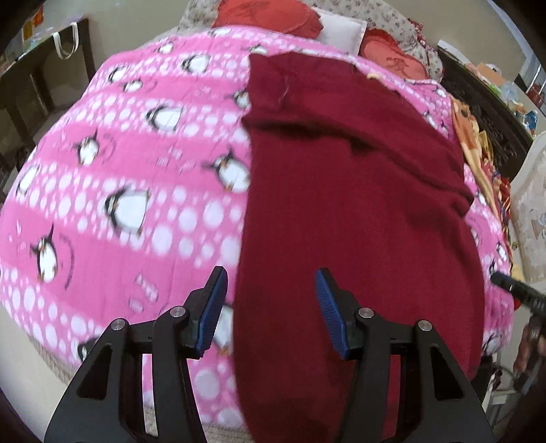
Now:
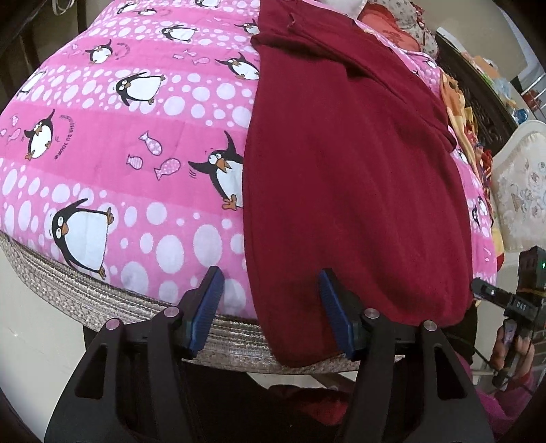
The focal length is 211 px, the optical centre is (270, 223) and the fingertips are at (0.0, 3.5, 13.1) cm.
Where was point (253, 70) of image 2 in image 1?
[242, 175]
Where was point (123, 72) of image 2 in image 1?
[109, 184]
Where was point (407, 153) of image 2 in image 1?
[416, 248]
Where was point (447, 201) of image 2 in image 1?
[460, 282]
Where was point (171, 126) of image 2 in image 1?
[162, 267]
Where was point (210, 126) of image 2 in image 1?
[199, 269]
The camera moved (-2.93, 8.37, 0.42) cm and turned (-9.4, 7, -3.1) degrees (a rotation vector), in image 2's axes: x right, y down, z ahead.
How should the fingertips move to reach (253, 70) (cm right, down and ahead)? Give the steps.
In image 1: (242, 175)
Lens distortion: too large to triangulate
Depth ≈ 18.5 cm
Right of the camera ≈ -1.9 cm
Down from the camera ≈ -16.7 cm
From the fingertips = (right, down, depth) - fingertips = (-1.9, -16.7, 18.5) - (0.0, 3.5, 13.1) = (-1.9, -20.2, 5.4) cm
Would closing now pinch that exact spot? no
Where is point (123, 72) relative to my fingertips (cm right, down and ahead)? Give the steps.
In image 1: (109, 184)
Lens distortion: too large to triangulate
Depth ≈ 13.7 cm
Right of the camera ≈ -15.6 cm
Down from the camera ≈ -16.1 cm
From the fingertips = (right, down, depth) - fingertips = (-15.6, -16.1, 13.7) - (0.0, 3.5, 13.1) = (-15.6, -19.6, 0.6) cm
Would closing now pinch that exact spot? no
